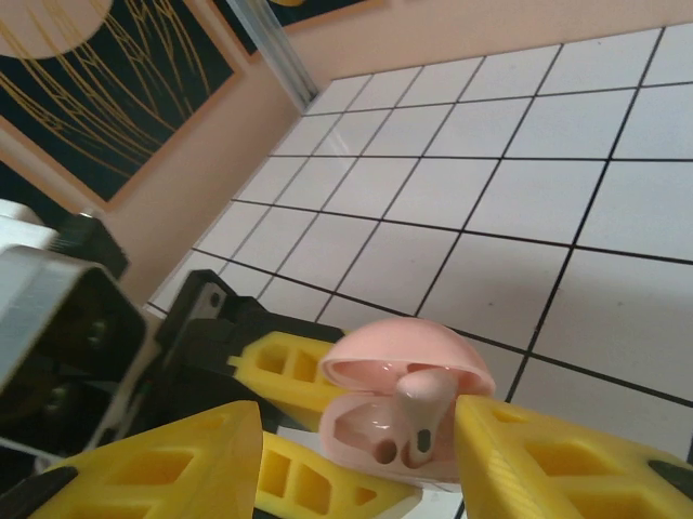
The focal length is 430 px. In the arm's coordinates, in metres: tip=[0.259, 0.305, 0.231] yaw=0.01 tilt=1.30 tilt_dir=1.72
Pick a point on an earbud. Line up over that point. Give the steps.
Earbud: pixel (416, 416)
Where the gripper would land: (401, 461)
Error right in the image ≈ 0.008 m
Error up in the image ≈ 0.006 m
Image right, in the arm's axes = (cos(yaw), sin(yaw)) = (cos(0.01), sin(0.01)) = (1.000, 0.010)
Image up, in the arm's axes = (-sin(yaw), cos(yaw)) = (-0.010, 1.000)
Move = error right × image right + error up × image up = 0.008 × (1.000, 0.010) + 0.006 × (-0.010, 1.000) = (0.008, 0.006) m
Goal = tip + move = (0.259, 0.305) + (0.008, 0.006) = (0.267, 0.311) m
Length of the move = √(0.008² + 0.006²) = 0.010 m
Lined up already (within 0.02 m)? 0.010 < 0.02, so yes
